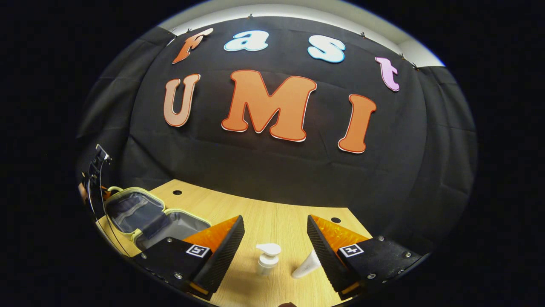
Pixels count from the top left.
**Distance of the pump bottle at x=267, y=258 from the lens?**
218 mm.

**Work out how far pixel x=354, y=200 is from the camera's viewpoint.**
653 mm.

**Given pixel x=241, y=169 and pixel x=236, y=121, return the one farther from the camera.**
Pixel x=241, y=169.

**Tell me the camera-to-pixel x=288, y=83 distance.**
471 mm.

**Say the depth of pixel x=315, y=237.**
105 mm.

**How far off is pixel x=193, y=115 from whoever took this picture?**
536 mm.

